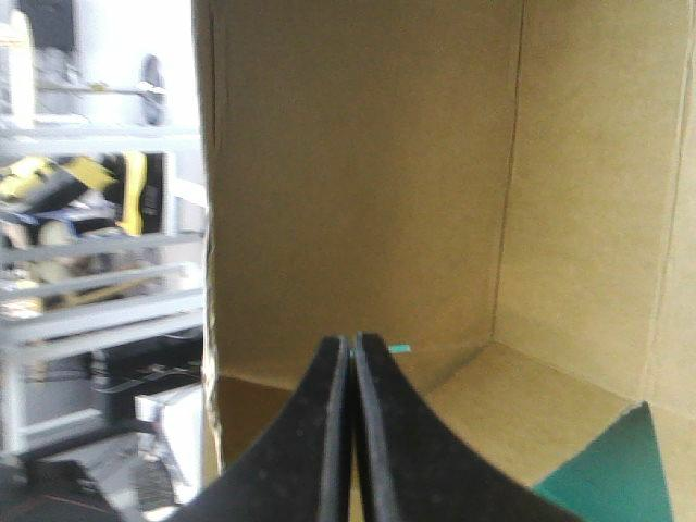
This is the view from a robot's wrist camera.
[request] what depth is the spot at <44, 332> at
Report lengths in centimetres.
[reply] 159.8 centimetres.
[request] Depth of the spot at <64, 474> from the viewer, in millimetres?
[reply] 1361 millimetres.
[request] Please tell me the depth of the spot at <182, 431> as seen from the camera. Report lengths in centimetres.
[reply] 146.9 centimetres.
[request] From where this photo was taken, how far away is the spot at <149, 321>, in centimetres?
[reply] 182.5 centimetres.
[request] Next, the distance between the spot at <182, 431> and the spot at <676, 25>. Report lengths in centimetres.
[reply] 149.4 centimetres.
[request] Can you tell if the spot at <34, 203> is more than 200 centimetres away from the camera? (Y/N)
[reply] Y.
